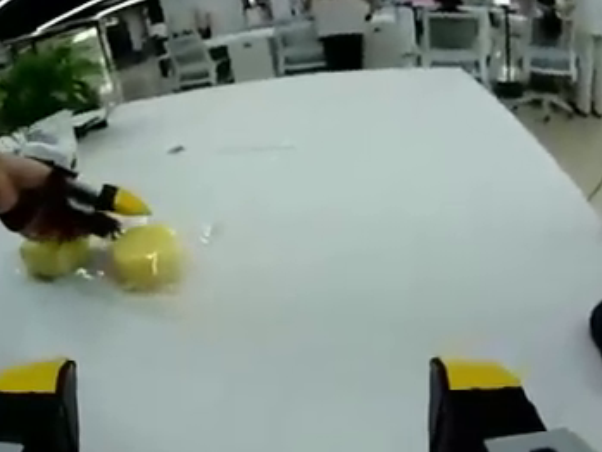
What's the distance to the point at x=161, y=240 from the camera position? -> Around 370mm.
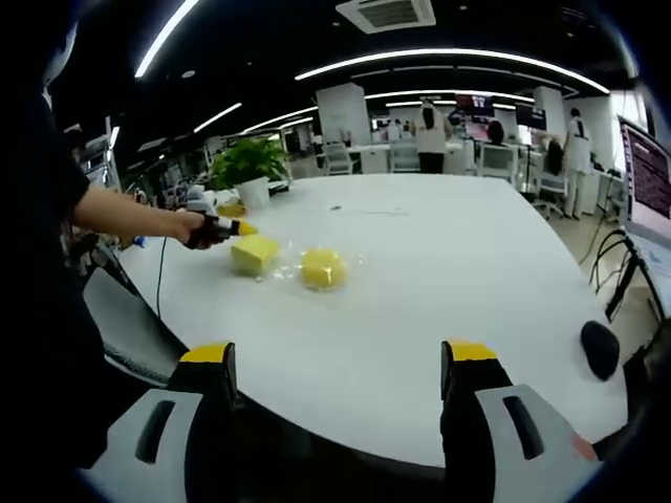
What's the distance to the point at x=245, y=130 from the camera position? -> Around 4955mm.
